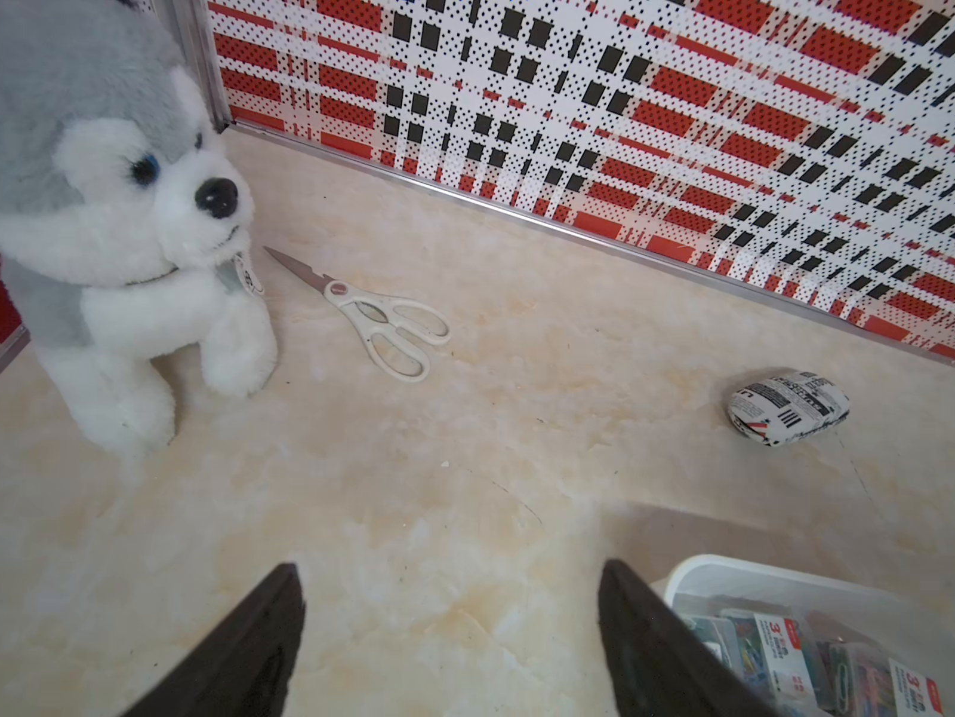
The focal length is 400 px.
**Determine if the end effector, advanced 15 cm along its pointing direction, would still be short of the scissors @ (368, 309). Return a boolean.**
True

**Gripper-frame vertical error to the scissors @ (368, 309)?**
Down by 4.9 cm

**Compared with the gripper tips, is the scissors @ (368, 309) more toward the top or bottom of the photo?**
Top

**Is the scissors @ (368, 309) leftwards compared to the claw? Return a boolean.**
True

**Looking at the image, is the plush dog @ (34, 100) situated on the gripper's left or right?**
Left

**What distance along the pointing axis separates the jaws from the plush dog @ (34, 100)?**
10.0 cm

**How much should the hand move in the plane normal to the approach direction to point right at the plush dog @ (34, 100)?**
Left by 14.5 cm / up by 9.9 cm

